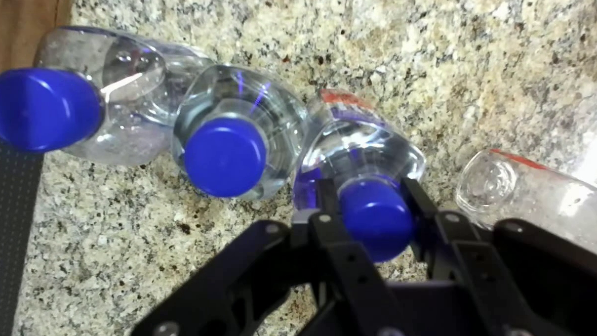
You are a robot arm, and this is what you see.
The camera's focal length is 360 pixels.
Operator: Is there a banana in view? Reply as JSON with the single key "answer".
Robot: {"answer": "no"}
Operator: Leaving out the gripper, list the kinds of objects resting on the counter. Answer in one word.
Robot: Bottles
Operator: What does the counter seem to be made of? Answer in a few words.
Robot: speckled stone, like granite
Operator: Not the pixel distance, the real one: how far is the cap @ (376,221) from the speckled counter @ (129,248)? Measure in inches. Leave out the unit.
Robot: 11.0
